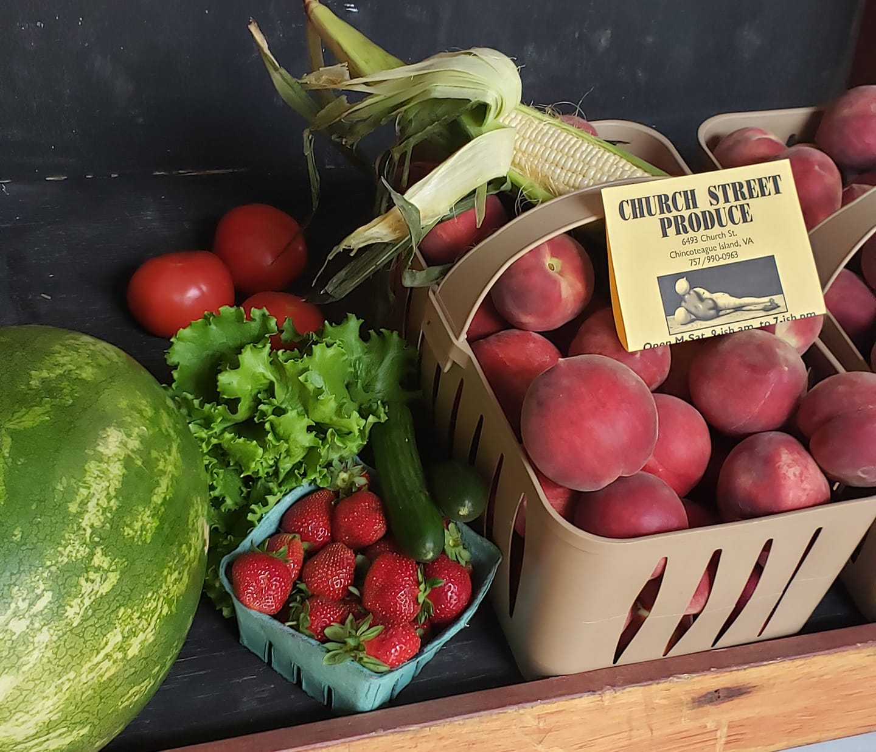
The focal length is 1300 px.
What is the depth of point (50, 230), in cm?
107.1
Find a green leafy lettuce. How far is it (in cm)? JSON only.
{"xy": [277, 409], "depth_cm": 80.3}
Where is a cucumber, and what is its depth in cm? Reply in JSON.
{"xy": [406, 487], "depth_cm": 79.0}
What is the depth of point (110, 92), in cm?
111.5
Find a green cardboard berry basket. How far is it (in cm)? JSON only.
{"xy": [311, 652], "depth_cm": 72.9}
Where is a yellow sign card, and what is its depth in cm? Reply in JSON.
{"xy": [709, 254], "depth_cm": 77.3}
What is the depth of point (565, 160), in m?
0.866
